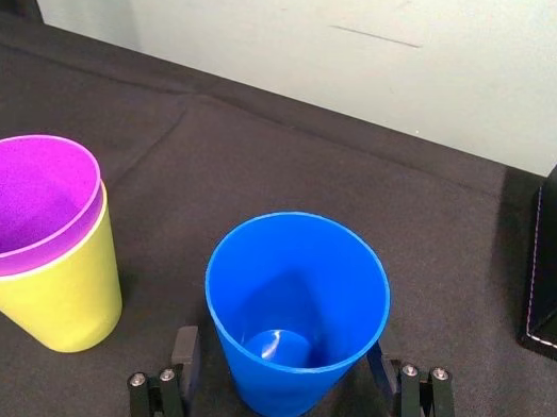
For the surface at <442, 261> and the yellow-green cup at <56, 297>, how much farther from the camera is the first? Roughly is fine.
That's about 103 mm.

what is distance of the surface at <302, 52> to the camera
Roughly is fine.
620 mm, roughly.

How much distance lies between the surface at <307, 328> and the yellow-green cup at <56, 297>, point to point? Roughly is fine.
Just about 116 mm.

